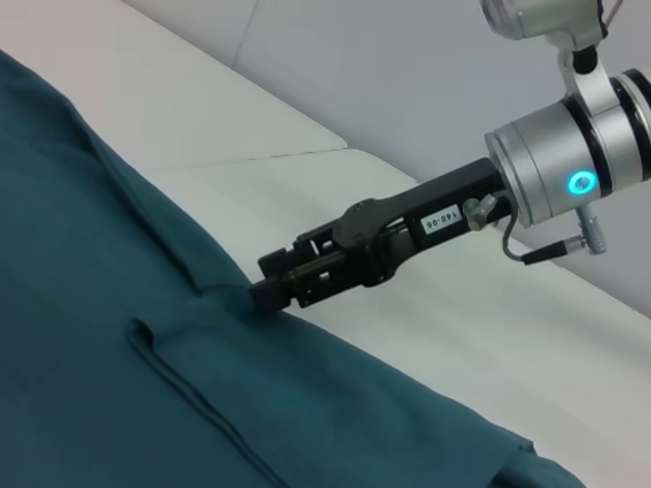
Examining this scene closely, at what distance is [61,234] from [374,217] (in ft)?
0.62

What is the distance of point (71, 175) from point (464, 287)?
336mm

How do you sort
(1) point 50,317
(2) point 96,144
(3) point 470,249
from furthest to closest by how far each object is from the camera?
(3) point 470,249 → (2) point 96,144 → (1) point 50,317

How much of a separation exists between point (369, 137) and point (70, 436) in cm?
67.1

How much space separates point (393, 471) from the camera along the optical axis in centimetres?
41.8

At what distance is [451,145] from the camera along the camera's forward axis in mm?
921

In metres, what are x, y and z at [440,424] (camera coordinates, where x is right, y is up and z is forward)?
(0.065, -0.103, 0.467)

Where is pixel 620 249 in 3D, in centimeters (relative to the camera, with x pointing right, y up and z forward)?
(30.4, -0.6, 85.2)

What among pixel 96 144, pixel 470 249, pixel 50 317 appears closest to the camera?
pixel 50 317

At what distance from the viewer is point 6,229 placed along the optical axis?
0.48 m

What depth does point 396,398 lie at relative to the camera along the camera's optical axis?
18.62 inches

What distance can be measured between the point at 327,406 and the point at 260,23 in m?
0.68

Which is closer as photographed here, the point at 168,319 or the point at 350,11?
the point at 168,319

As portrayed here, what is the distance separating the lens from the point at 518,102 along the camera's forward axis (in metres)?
0.88

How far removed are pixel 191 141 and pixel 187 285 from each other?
27.0 centimetres

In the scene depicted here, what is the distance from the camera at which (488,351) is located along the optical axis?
0.61 m

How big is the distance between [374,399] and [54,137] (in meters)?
0.32

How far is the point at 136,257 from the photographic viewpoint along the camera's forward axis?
50.9 centimetres

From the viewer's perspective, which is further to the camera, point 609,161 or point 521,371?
point 521,371

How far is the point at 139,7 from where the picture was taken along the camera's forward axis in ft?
3.62

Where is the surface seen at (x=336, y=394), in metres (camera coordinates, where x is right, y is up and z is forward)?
(0.006, -0.084, 0.454)

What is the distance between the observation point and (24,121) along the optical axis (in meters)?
0.62
